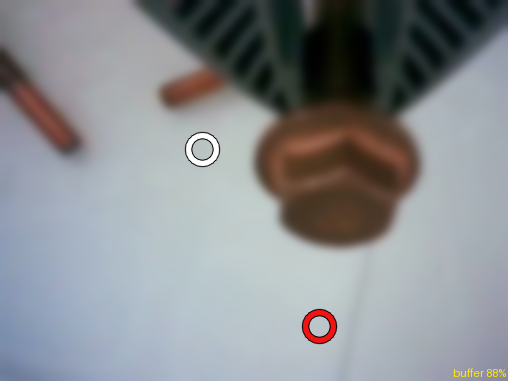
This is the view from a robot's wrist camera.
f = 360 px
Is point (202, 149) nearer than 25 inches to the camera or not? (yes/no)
Yes

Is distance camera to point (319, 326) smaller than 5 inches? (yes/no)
No

